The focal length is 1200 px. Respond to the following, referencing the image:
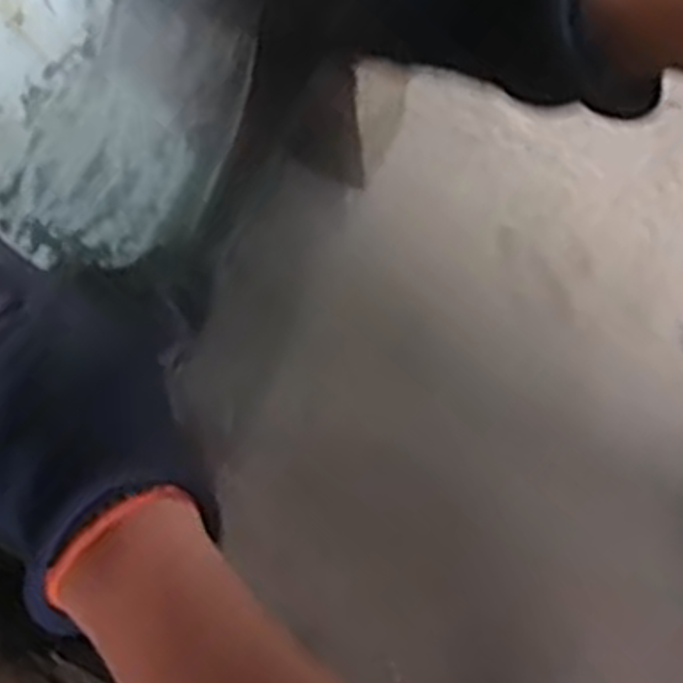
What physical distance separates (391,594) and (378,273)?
0.200 meters

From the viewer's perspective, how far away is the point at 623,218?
2.509 feet

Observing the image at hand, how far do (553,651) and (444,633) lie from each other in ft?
0.212

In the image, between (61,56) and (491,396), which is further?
(491,396)

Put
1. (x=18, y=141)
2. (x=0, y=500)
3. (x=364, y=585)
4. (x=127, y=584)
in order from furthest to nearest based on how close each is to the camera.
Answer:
1. (x=364, y=585)
2. (x=18, y=141)
3. (x=0, y=500)
4. (x=127, y=584)

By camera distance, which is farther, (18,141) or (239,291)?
(239,291)

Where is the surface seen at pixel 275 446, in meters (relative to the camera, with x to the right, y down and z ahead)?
(-0.041, 0.065, 0.741)

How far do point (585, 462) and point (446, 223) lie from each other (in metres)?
0.170

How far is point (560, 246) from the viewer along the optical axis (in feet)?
2.475

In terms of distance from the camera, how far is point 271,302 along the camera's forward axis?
78.1 cm

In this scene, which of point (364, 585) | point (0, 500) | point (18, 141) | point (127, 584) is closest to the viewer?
point (127, 584)

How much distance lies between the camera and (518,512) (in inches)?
29.37

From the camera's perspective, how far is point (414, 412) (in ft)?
2.473

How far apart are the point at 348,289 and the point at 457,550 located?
176 millimetres

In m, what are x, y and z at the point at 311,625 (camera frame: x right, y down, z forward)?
(-0.018, 0.166, 0.707)

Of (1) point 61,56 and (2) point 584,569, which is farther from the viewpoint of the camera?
(2) point 584,569

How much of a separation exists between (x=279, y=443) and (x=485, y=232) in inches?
7.23

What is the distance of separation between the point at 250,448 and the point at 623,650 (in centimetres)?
25.0

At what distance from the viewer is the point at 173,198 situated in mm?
446

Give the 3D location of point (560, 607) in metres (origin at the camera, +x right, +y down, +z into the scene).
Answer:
(0.130, 0.159, 0.732)

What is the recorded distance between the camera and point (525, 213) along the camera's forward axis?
0.759 m

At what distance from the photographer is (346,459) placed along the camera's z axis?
29.28 inches

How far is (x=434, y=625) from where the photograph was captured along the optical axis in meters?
0.722
